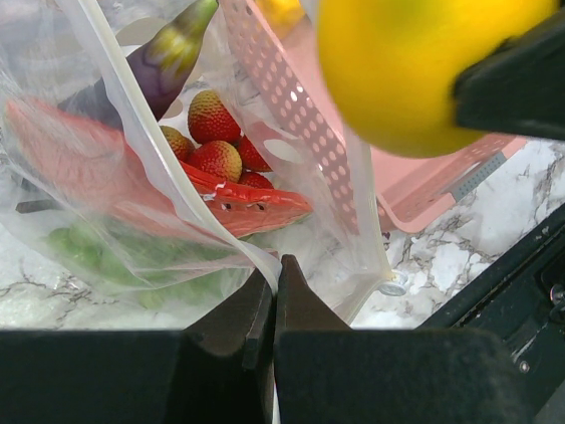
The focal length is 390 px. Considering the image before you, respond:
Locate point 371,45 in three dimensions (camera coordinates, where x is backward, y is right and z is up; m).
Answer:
(-0.091, 0.021, 0.039)

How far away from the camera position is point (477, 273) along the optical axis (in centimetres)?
42.0

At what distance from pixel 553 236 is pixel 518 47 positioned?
0.486 meters

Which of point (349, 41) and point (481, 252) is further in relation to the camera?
point (481, 252)

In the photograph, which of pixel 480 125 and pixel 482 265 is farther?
pixel 482 265

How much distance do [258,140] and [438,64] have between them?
232mm

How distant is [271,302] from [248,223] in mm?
121

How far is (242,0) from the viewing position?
307mm

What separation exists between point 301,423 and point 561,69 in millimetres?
89

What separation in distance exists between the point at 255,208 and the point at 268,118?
190mm

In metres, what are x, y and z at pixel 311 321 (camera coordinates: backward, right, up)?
(-0.083, 0.006, -0.023)

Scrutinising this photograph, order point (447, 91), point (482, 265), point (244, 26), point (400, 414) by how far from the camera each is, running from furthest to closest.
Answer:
1. point (482, 265)
2. point (244, 26)
3. point (447, 91)
4. point (400, 414)

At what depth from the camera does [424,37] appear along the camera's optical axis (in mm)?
84

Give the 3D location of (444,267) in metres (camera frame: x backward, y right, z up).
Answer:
(-0.407, 0.171, -0.059)

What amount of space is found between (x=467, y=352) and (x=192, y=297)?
309mm

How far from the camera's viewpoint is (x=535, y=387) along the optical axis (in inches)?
16.06

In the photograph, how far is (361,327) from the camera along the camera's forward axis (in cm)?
36.4

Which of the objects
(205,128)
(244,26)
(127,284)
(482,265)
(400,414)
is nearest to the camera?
(400,414)

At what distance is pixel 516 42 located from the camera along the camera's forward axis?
0.267 ft

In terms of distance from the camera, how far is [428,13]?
0.266 feet

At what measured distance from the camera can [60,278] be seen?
0.297m

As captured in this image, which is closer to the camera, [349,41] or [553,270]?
[349,41]

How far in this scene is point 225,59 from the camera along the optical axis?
0.378 meters
